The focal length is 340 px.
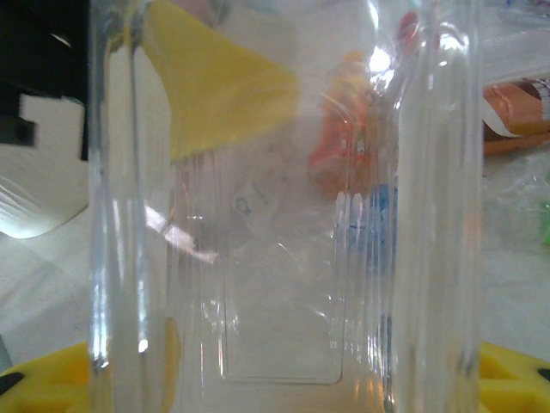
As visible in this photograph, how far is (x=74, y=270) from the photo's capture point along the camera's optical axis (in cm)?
41.8

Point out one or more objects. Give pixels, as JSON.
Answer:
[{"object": "clear plastic bottle", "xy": [275, 258]}]

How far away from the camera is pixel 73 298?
1.279 ft

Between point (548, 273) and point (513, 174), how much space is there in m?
0.076

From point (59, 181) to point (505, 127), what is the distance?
46.4 centimetres

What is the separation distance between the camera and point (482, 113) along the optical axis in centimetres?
27.4

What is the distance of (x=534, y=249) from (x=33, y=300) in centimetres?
52.4

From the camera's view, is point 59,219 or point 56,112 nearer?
point 56,112

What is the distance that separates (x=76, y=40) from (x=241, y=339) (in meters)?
0.169

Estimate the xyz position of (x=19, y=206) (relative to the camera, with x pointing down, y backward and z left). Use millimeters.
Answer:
(-2, -382, 287)

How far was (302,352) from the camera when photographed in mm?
190

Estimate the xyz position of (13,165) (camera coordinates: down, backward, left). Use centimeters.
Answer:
(-4.5, -35.4, 27.3)

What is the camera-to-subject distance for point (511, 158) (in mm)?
300

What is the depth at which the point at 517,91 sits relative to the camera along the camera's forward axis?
0.273 meters

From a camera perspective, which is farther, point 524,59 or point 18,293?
point 18,293

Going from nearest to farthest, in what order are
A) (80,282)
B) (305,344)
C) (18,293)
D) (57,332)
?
(305,344) < (57,332) < (80,282) < (18,293)

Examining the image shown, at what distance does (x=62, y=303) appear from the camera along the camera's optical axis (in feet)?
1.286

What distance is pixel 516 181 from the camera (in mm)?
241
